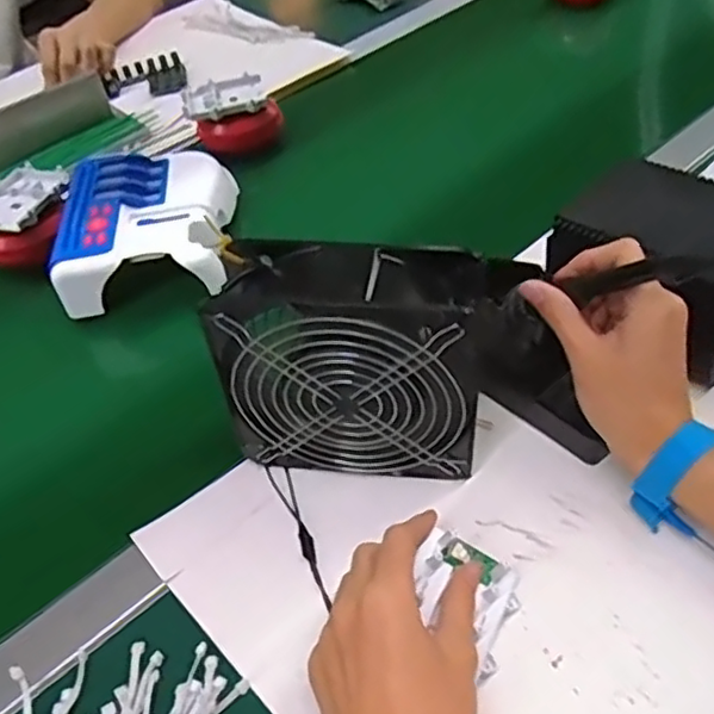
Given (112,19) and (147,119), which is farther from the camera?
(112,19)

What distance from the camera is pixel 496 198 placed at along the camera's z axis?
1048 mm

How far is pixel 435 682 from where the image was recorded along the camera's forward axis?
0.325m

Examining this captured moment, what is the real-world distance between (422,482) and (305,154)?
54.5cm

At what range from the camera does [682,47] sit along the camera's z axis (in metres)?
1.469

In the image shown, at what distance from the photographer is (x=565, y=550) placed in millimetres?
433

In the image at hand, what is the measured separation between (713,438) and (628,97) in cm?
103.0

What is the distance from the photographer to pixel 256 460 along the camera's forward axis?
1.619 ft

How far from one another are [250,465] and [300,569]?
0.086 meters

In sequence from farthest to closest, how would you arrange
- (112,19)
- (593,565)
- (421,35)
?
1. (112,19)
2. (421,35)
3. (593,565)

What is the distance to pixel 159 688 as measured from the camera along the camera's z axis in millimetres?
394

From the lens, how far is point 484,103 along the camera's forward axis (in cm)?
100.6

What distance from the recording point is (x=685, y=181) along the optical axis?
543 millimetres

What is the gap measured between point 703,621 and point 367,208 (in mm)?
692

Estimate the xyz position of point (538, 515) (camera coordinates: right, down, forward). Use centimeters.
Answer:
(11.3, 9.8, 45.3)

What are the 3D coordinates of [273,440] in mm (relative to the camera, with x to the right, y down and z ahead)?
(-53, 53, 466)

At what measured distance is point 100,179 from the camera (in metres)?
0.672

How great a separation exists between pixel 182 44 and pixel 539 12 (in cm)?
46.2

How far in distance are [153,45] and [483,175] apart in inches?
18.45

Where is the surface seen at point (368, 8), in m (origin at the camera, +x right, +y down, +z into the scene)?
(0.017, -0.470, 1.022)

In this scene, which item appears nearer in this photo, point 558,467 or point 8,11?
point 558,467

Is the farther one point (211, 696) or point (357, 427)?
point (357, 427)

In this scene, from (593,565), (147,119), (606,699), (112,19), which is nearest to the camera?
(606,699)
